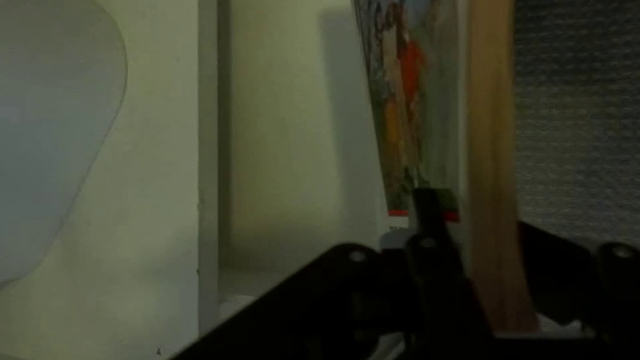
Please report the distance between the lens and point (x=153, y=32). Reply in plain English.
Along the camera's viewing axis, point (x=153, y=32) is 12 in out.
Based on this photo, what's the distance between point (x=153, y=32) and point (x=287, y=44)? Reply in plain English.
As the crow flies, point (x=153, y=32) to point (x=287, y=44) is 4 in.
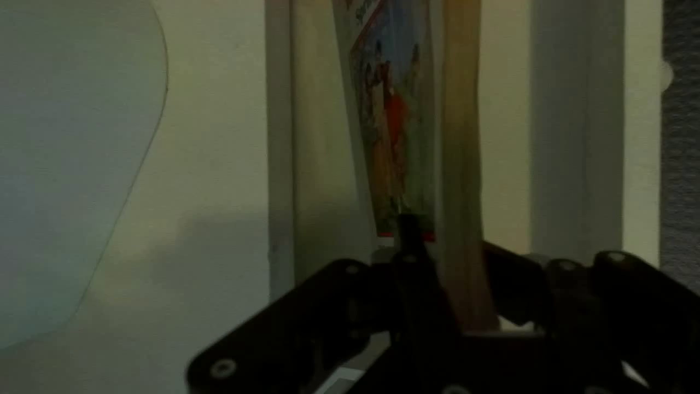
Please report the distance between the lens and point (x=629, y=54). Reply in plain English.
Along the camera's viewing axis, point (x=629, y=54) is 6 in out.
Based on this photo, what's the distance between point (x=17, y=82) and point (x=500, y=162)? Reply in plain English.
As the crow flies, point (x=17, y=82) to point (x=500, y=162) is 10 in.
